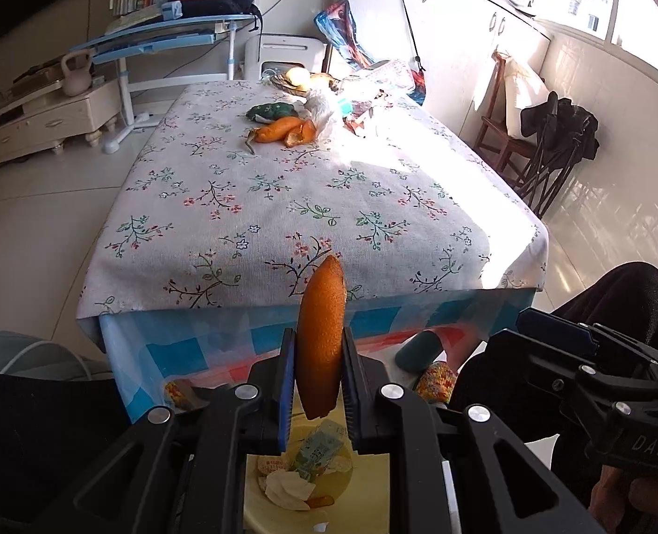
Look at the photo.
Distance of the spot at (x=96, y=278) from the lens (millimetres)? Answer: 166mm
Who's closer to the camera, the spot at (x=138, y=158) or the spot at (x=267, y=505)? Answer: the spot at (x=138, y=158)
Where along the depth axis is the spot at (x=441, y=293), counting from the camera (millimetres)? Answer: 270mm
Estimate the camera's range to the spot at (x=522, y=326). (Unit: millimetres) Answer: 153mm
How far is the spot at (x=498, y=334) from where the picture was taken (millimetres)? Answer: 108mm
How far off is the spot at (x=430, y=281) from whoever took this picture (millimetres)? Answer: 250mm
